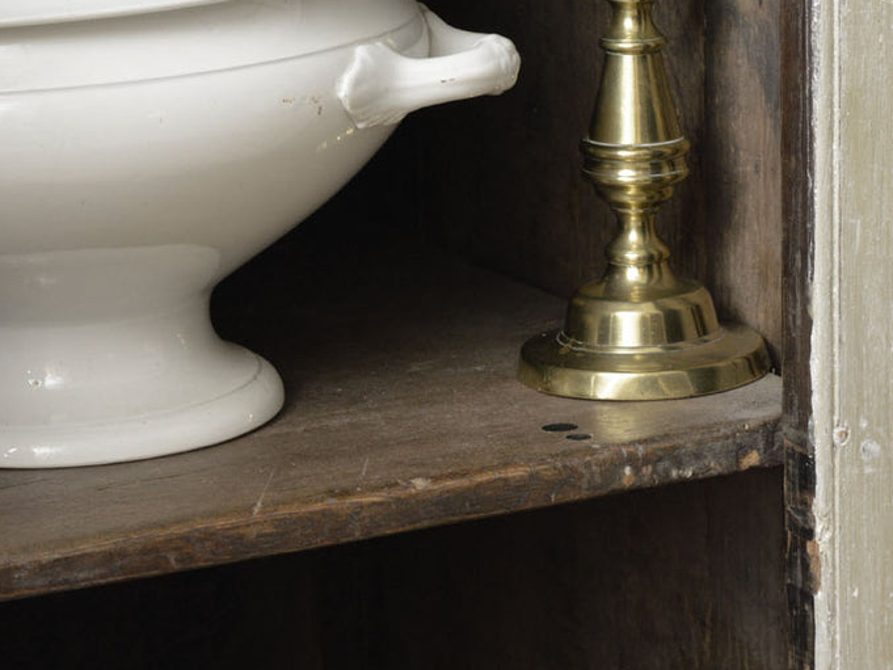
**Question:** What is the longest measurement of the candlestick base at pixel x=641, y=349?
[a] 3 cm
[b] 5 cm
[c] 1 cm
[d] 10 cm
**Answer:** d

